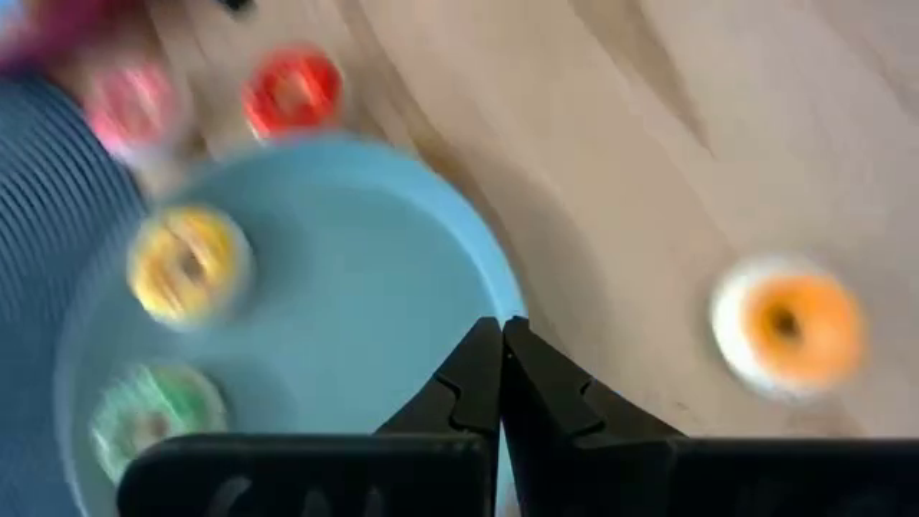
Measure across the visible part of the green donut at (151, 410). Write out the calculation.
Actual size ≈ 5.6 cm
Edge pixels: (92, 444), (211, 383)
Size in the image = √((211 - 92)² + (444 - 383)²) = 134 px
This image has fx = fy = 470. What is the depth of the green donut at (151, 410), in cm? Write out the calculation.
Distance = focal length × actual size / size in the image = 470 × 5.6 / 134 = 19.6 cm
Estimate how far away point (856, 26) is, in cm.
19.4
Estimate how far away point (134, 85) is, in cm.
22.2
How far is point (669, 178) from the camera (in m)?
0.192
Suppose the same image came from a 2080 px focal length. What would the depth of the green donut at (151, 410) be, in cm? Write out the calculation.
Distance = focal length × actual size / size in the image = 2080 × 5.6 / 134 = 86.9 cm
